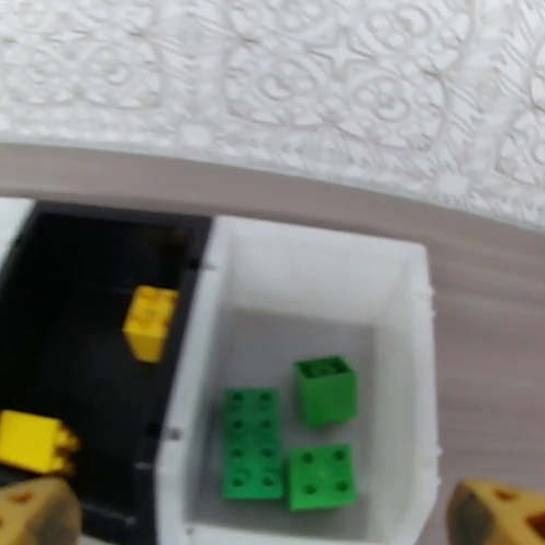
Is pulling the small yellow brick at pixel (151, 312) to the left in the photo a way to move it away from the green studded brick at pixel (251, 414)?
yes
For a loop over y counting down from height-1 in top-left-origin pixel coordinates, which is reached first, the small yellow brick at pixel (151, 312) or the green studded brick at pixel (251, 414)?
the green studded brick
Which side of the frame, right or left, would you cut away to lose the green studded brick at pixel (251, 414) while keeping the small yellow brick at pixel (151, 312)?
right
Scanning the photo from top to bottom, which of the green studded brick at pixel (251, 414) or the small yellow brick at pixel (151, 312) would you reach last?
the green studded brick
